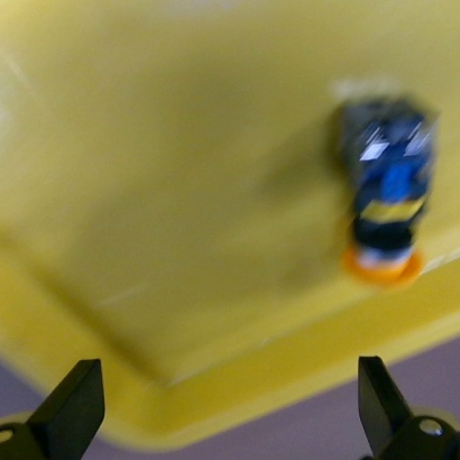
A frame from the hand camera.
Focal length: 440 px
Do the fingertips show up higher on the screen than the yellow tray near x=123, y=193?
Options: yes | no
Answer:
no
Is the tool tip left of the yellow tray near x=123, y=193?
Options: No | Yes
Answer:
No
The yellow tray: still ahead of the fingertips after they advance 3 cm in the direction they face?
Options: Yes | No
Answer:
Yes
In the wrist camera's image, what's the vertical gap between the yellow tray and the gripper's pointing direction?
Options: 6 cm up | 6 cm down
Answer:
6 cm up
